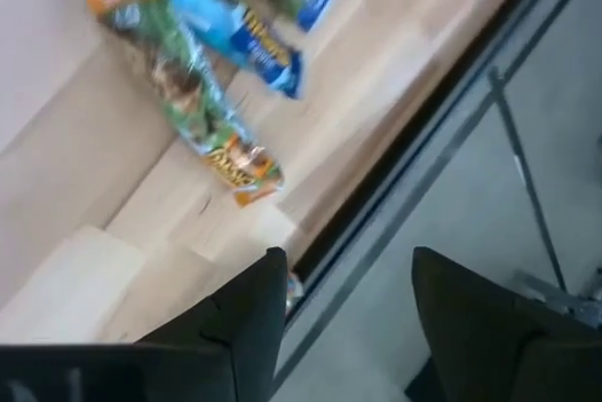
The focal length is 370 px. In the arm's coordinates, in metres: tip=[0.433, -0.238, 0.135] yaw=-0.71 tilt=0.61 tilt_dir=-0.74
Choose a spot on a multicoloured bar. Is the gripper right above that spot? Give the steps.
Multicoloured bar: at (206, 126)
Where the gripper would land: (205, 165)
Error right in the picture ≈ -0.001 m
Error up in the picture ≈ 0.024 m
Picture right, in the arm's axes = (cos(yaw), sin(yaw)) = (cos(-0.71), sin(-0.71)) = (0.758, -0.652)
Picture up, in the arm's axes = (-sin(yaw), cos(yaw)) = (0.652, 0.758)
Move = error right * picture right + error up * picture up = -0.001 * (0.758, -0.652) + 0.024 * (0.652, 0.758) = (0.015, 0.019) m
Target = tip + move = (0.433, -0.238) + (0.015, 0.019) = (0.448, -0.219) m
Length of the move = sqrt(0.015^2 + 0.019^2) = 0.024 m
Lined up (within 0.02 m)? 0.024 >= 0.02, so no
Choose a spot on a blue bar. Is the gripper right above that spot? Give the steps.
Blue bar: at (248, 48)
Where the gripper would land: (205, 165)
Error right in the picture ≈ 0.022 m
Error up in the picture ≈ 0.061 m
Picture right, in the arm's axes = (cos(yaw), sin(yaw)) = (cos(-0.71), sin(-0.71)) = (0.758, -0.652)
Picture up, in the arm's axes = (-sin(yaw), cos(yaw)) = (0.652, 0.758)
Move = error right * picture right + error up * picture up = 0.022 * (0.758, -0.652) + 0.061 * (0.652, 0.758) = (0.056, 0.032) m
Target = tip + move = (0.433, -0.238) + (0.056, 0.032) = (0.489, -0.206) m
Length of the move = sqrt(0.056^2 + 0.032^2) = 0.064 m
Lined up (within 0.02 m)? 0.064 >= 0.02, so no
